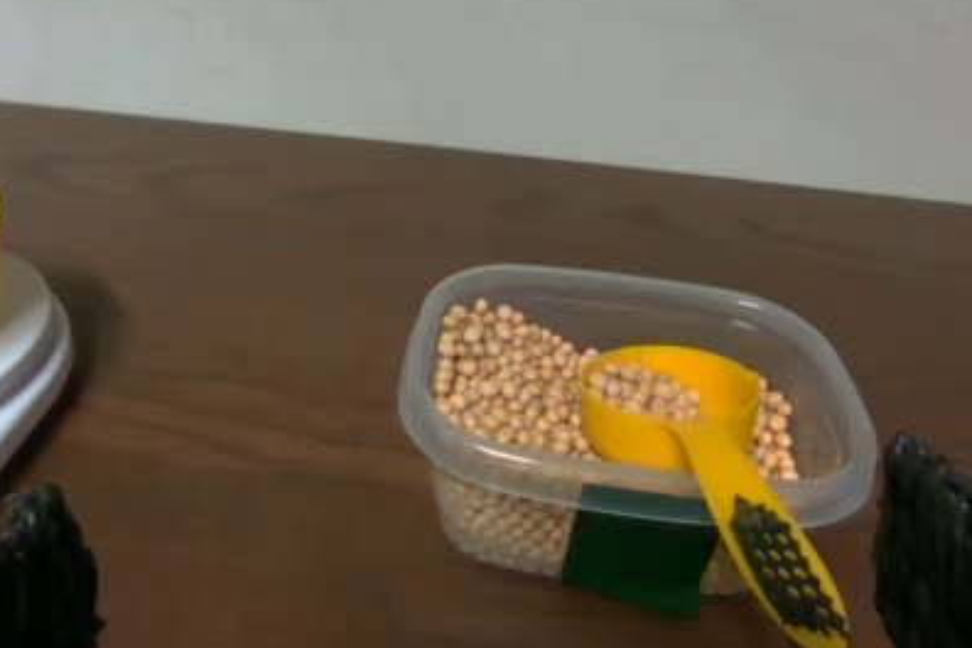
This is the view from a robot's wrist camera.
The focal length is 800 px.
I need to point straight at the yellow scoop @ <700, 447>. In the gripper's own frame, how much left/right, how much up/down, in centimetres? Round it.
8cm to the right, then 8cm down.
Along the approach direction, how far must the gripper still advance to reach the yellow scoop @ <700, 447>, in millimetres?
130mm.
